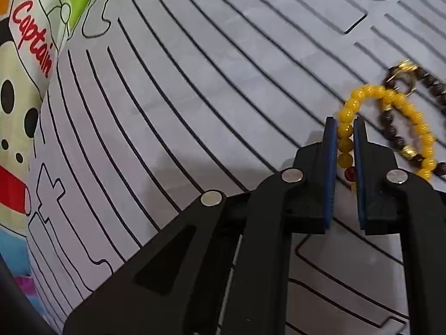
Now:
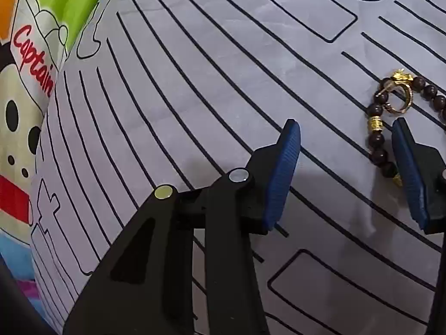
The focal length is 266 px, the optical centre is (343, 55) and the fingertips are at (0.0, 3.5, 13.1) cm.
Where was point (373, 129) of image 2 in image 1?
[384, 109]
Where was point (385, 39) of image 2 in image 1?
[391, 34]
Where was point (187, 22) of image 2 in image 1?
[207, 6]
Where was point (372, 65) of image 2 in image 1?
[381, 56]
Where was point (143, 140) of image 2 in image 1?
[166, 121]
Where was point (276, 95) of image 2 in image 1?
[300, 79]
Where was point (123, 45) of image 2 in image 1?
[137, 25]
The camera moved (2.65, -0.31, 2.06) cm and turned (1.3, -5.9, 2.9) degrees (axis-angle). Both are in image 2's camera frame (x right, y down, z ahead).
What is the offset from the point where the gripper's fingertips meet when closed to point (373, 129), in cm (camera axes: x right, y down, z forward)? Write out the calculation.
Match in image 1: (384, 109)
Lens distortion: small
Corrected for the turn = (384, 109) rotated by (-1.3, 5.9, -2.9) degrees = (416, 114)
Shift in x = 416 - 373 = 43 px
Pixels from centre = 416 - 343 = 73 px
Depth = (focal length * move right - pixels from centre * move ahead) / shift = (266 * 2.65 - 73 * 2.06) / 43 = (704.9 - 150.38) / 43 = 554.52 / 43 = 12.9 cm
Right of the camera = (x - centre x) * depth / focal length = (373 - 343) * 12.9 / 266 = 1.5 cm
Down from the camera = (y - centre y) * depth / focal length = (129 - 55) * 12.9 / 266 = 3.6 cm
From the fingertips = (right, down, depth) - fingertips = (1.5, 3.6, 12.9) - (0.0, 3.5, 13.1) = (1.5, 0.1, -0.2) cm
If I closed now, would that point be between the fingertips? yes
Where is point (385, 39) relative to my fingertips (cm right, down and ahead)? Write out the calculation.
Match in image 1: (391, 34)
Lens distortion: small
Corrected for the turn = (391, 34) rotated by (-1.3, 5.9, -2.9) degrees = (419, 36)
Shift in x = 419 - 385 = 34 px
Pixels from centre = 419 - 343 = 76 px
Depth = (focal length * move right - pixels from centre * move ahead) / shift = (266 * 2.65 - 76 * 2.06) / 34 = (704.9 - 156.56) / 34 = 548.34 / 34 = 16.1 cm
Right of the camera = (x - centre x) * depth / focal length = (385 - 343) * 16.1 / 266 = 2.5 cm
Down from the camera = (y - centre y) * depth / focal length = (39 - 55) * 16.1 / 266 = -1.0 cm
From the fingertips = (right, down, depth) - fingertips = (2.5, -1.0, 16.1) - (0.0, 3.5, 13.1) = (2.5, -4.5, 3.0) cm
If I closed now, would that point be between the fingertips? no
